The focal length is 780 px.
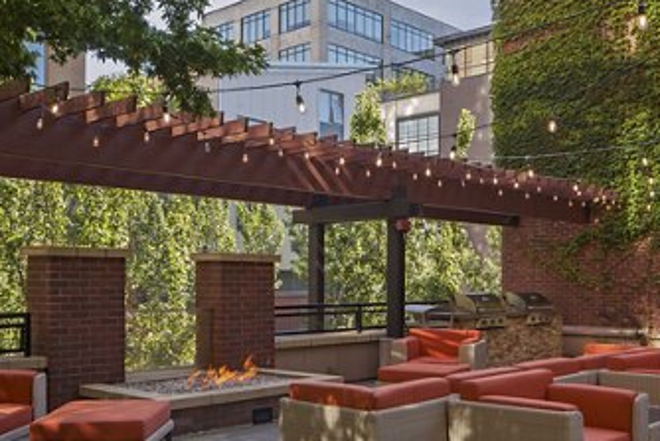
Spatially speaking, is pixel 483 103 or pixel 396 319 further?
pixel 483 103

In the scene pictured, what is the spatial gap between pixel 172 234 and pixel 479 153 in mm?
12576

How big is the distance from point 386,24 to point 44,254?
39876mm

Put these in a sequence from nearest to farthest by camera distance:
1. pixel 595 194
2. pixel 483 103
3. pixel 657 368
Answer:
pixel 657 368
pixel 595 194
pixel 483 103

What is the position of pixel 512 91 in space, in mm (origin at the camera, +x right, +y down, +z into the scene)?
(3944, -2748, 16846)

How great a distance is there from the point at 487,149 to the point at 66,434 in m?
22.5

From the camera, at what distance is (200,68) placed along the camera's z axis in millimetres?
9057

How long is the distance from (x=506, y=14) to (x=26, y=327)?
42.3 feet

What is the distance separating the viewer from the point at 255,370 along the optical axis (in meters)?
8.94

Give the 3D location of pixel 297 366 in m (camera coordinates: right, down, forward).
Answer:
(-0.44, 1.99, 10.50)

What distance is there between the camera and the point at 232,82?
34.8 m

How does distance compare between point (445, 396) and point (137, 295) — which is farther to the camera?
point (137, 295)

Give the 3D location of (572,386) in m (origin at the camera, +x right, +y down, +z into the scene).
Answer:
(1.78, 1.22, 5.57)

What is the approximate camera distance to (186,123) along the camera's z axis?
328 inches

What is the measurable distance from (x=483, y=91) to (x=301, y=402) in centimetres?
2209

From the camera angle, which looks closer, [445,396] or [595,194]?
[445,396]

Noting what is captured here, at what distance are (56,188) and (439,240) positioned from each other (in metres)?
10.4

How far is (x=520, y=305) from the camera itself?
1403cm

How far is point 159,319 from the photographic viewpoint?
59.9 feet

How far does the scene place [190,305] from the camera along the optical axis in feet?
61.2

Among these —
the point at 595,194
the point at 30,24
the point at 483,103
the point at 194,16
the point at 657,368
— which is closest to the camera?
the point at 30,24

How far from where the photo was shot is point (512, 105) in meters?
16.8

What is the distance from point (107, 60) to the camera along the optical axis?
8.44 metres
